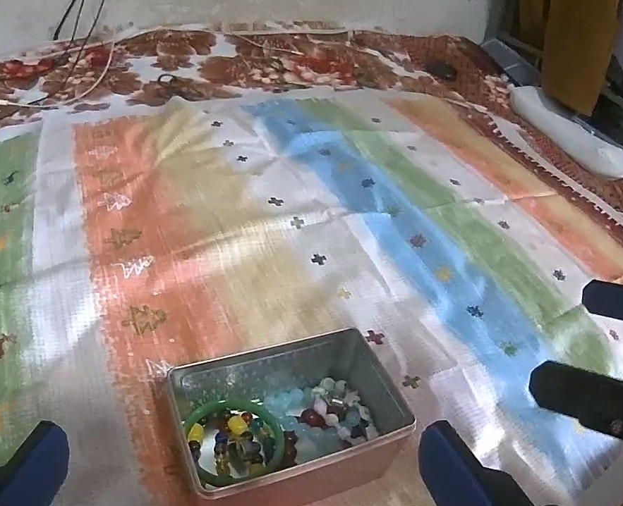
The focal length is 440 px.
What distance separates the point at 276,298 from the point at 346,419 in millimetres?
149

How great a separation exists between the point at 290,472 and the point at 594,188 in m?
0.971

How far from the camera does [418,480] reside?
0.930 feet

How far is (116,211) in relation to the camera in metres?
0.482

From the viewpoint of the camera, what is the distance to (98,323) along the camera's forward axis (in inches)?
13.78

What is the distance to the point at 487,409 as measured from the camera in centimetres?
34.7

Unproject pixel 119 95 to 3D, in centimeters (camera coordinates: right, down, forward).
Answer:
(-36.7, -32.6, 76.5)

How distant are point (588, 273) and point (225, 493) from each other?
0.609 m

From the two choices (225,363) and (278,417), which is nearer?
(225,363)

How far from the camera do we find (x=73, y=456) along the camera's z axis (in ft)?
0.805

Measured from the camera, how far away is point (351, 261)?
0.475 meters

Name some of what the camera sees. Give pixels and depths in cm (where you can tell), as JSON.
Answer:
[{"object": "green bangle", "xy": [197, 417]}, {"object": "striped cloth", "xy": [109, 266], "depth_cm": 39.9}, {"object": "open metal tin", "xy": [384, 382], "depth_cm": 28.5}]

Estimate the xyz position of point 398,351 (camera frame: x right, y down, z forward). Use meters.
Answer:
(0.081, 0.087, 0.383)

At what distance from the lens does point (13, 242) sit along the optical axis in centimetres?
40.5

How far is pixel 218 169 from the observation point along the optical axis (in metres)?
0.583

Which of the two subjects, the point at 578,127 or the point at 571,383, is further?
the point at 578,127

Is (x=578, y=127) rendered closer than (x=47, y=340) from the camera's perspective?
No

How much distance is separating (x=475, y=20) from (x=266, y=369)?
1.490 metres
